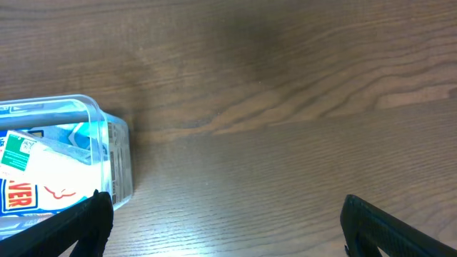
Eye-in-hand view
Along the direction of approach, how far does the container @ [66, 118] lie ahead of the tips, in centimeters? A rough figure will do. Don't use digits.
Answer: Eighteen centimetres.
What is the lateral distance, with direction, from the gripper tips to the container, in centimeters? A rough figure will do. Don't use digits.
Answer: Left nineteen centimetres.
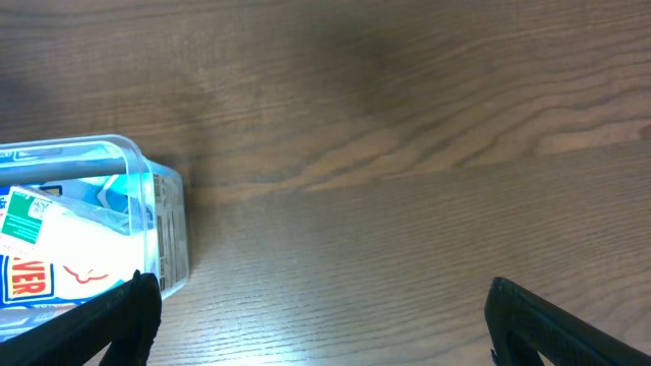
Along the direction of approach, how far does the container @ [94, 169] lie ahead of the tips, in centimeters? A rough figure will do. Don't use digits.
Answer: Eighteen centimetres.
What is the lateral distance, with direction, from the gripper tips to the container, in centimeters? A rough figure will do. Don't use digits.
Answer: Left nineteen centimetres.
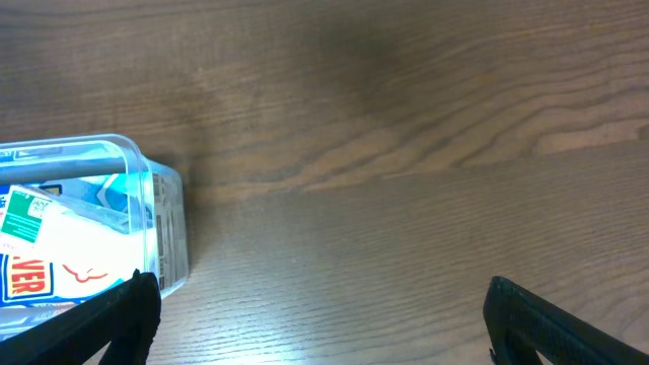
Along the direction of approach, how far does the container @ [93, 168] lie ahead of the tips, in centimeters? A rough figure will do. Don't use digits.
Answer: Eighteen centimetres.
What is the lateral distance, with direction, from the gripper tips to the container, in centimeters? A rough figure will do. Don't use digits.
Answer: Left nineteen centimetres.
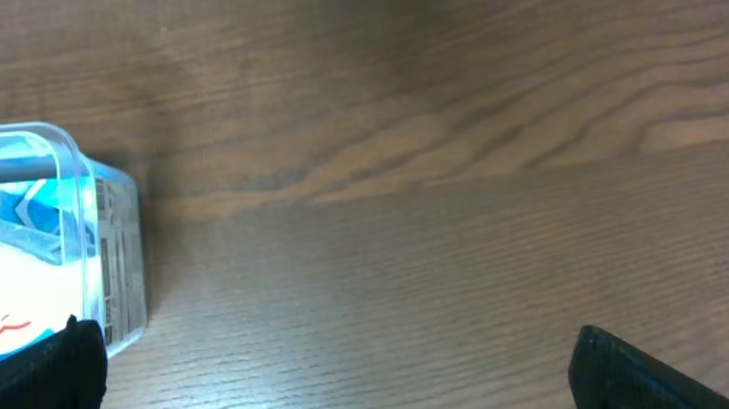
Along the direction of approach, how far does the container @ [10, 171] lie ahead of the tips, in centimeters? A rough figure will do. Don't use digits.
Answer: Eighteen centimetres.
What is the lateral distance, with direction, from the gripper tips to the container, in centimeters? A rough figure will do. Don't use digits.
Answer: Left nineteen centimetres.
